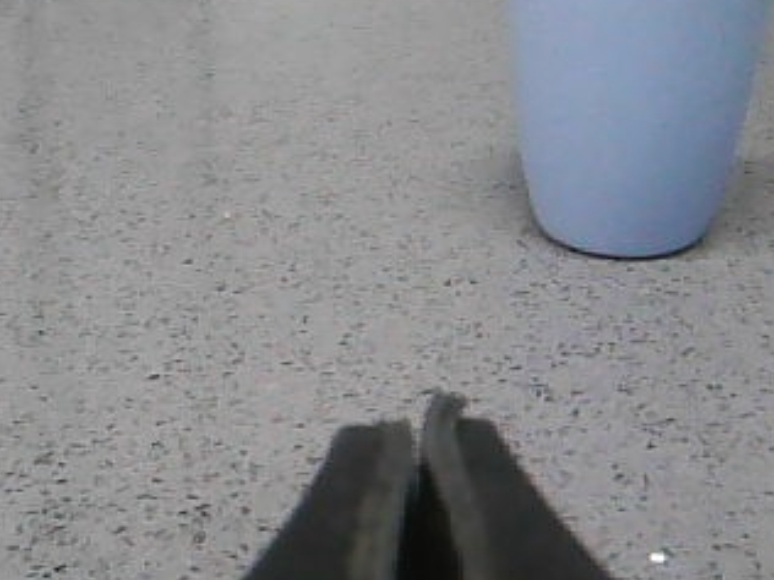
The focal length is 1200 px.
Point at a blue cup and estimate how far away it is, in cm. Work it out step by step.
Pixel: (638, 57)
Edge pixels: (513, 59), (760, 59)
Size in the image = 760 - 513 = 247 px
Real size ≈ 6.9 cm
Depth = focal length · real size / size in the image = 1200 · 6.9 / 247 = 33.5 cm
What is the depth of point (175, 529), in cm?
24.3
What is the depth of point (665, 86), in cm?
32.3
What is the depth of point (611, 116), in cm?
32.9
